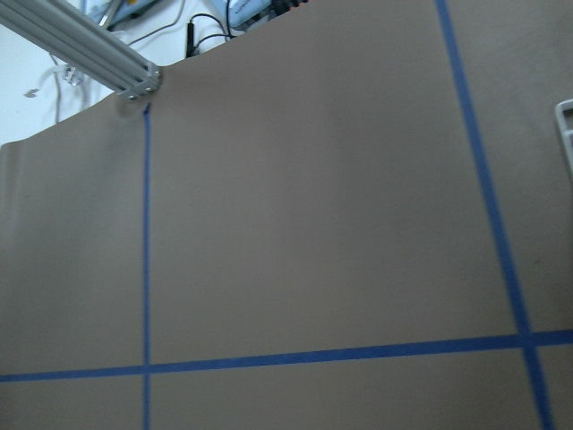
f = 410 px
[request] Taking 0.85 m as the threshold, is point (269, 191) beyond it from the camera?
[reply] No
